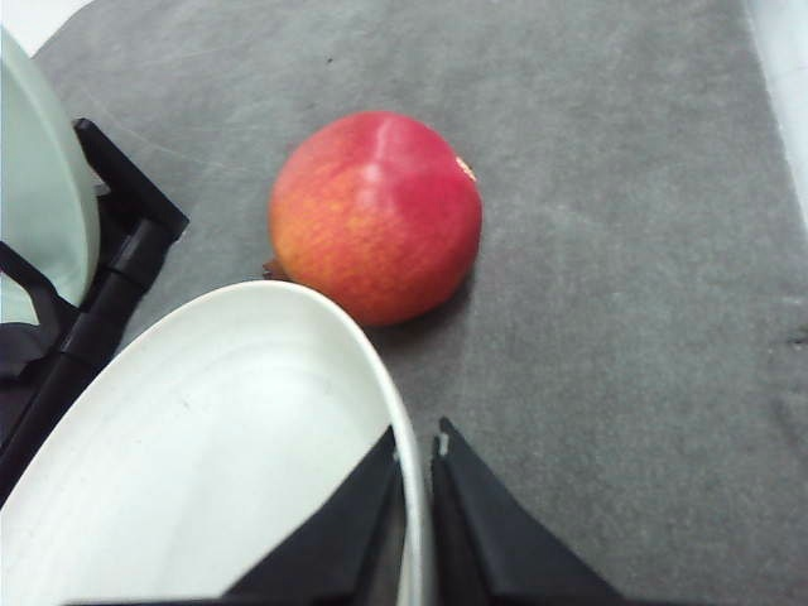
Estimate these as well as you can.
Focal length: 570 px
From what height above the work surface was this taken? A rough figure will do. The camera is at 18 cm.
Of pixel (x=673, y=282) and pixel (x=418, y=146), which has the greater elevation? Pixel (x=418, y=146) is higher.
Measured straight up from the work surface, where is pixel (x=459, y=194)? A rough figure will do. Its height is 5 cm.
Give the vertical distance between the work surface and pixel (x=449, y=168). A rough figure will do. It's 5 cm up.
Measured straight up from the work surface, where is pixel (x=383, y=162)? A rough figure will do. It's 7 cm up.
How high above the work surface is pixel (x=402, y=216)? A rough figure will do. Its height is 6 cm.
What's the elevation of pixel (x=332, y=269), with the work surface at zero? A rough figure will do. It's 5 cm up.
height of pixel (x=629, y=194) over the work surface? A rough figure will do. It's 0 cm up.
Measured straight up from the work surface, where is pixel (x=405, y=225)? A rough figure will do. It's 5 cm up.
